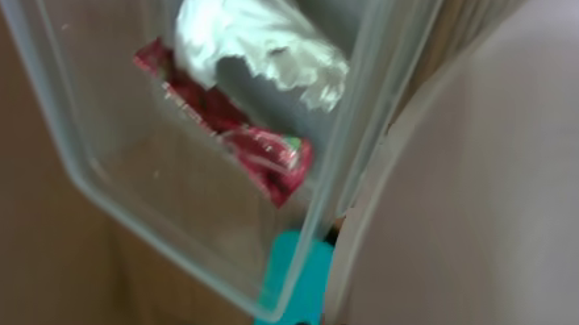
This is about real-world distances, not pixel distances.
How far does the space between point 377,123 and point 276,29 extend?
0.08m

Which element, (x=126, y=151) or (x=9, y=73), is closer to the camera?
(x=126, y=151)

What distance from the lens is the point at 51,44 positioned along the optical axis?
243 millimetres

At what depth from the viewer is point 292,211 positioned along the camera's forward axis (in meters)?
0.37

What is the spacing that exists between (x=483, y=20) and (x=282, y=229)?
0.855 feet

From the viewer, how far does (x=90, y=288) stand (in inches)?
29.33

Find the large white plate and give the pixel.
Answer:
(523,219)

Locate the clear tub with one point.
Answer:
[76, 153]

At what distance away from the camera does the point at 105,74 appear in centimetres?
29.6

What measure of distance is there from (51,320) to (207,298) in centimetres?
26.9

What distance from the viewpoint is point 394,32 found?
0.22 meters

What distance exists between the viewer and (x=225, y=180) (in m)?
0.41

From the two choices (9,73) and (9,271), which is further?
(9,271)

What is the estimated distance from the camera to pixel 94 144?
305 mm

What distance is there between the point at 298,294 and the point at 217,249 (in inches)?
4.56

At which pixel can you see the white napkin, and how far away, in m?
(254, 28), 0.228 m

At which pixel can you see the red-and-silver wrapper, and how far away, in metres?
(233, 133), 0.288 metres

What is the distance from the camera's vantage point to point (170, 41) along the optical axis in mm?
278

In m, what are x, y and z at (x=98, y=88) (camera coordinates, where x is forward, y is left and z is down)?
(0.292, 0.124, -0.048)

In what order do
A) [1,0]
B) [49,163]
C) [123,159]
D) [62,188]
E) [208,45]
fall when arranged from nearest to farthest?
[1,0], [208,45], [123,159], [49,163], [62,188]

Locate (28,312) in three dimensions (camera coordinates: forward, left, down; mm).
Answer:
(633, 378, 219)
